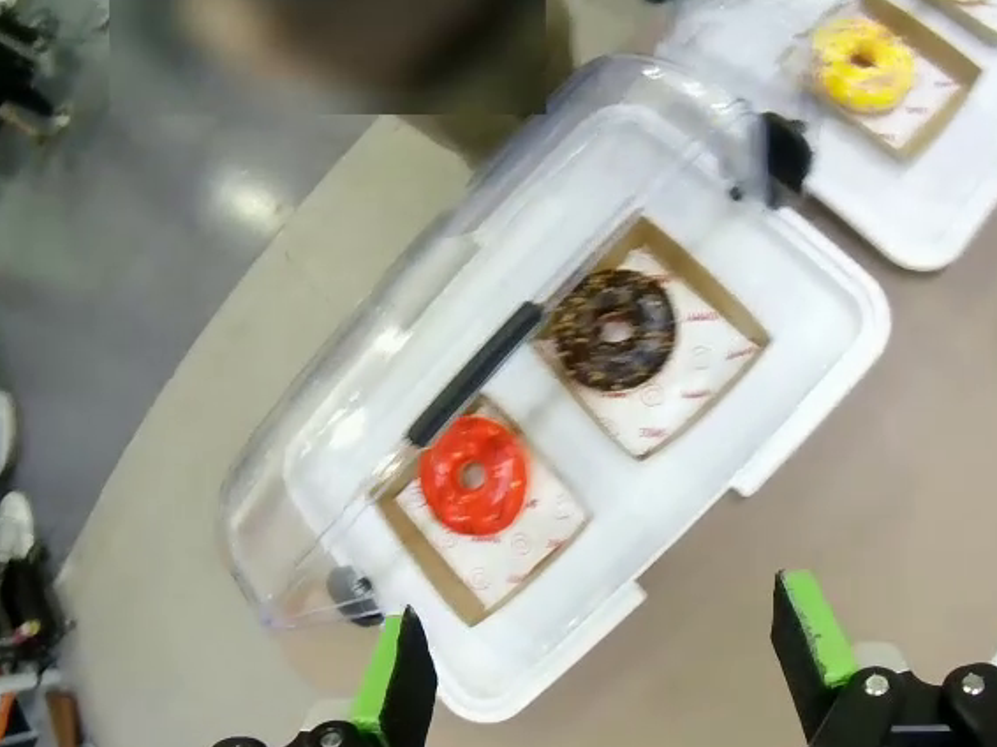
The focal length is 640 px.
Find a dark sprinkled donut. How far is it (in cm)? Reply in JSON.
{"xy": [613, 326], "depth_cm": 46.9}
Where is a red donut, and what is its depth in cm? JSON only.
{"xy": [476, 467], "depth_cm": 48.8}
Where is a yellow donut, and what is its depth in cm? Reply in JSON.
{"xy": [864, 64], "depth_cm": 43.4}
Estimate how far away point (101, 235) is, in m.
2.08
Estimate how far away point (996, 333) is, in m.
0.40
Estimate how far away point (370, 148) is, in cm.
168.9
